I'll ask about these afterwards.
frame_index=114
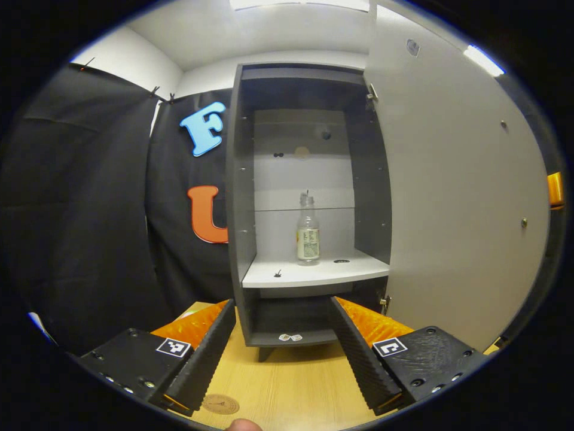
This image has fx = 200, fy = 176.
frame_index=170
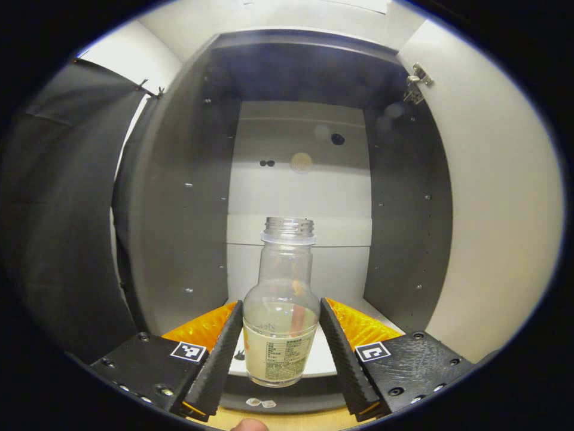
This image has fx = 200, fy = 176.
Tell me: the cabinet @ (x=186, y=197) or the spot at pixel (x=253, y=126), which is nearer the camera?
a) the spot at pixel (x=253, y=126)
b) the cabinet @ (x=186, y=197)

b)

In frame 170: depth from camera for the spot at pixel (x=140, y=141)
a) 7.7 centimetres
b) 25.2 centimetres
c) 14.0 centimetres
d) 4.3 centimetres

c)

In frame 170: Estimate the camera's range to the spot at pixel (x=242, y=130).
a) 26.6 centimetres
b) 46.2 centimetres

b)

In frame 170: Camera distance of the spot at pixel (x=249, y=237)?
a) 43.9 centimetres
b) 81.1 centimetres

a)

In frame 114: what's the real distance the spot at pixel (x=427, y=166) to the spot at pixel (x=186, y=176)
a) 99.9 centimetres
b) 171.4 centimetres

a)

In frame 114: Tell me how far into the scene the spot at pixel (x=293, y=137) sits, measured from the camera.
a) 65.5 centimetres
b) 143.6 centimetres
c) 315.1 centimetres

a)

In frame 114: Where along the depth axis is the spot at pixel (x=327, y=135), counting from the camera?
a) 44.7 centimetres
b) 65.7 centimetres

b)

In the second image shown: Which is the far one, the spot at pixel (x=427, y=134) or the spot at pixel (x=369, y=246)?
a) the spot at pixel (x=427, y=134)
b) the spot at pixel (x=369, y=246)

b)

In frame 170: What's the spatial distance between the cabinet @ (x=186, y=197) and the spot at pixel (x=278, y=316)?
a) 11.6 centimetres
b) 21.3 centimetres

b)

